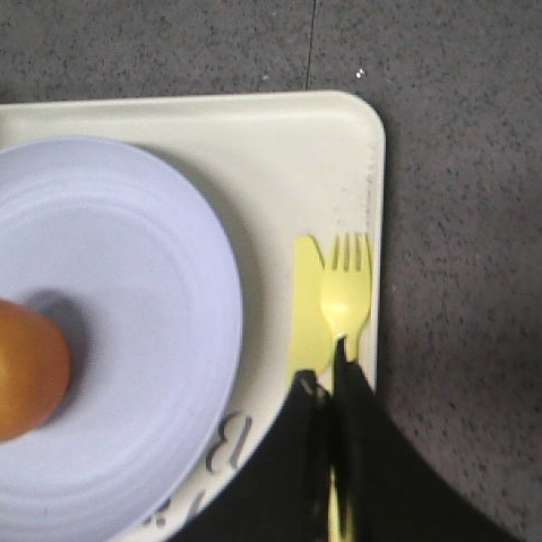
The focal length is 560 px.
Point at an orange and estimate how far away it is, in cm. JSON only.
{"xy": [6, 375], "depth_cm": 24.9}
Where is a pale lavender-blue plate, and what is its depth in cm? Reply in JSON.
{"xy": [109, 250], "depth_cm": 31.8}
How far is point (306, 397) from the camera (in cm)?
9.8
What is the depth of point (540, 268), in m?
0.276
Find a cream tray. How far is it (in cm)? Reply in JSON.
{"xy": [301, 148], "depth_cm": 31.3}
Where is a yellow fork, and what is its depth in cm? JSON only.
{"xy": [345, 289], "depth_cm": 28.0}
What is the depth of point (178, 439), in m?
0.279
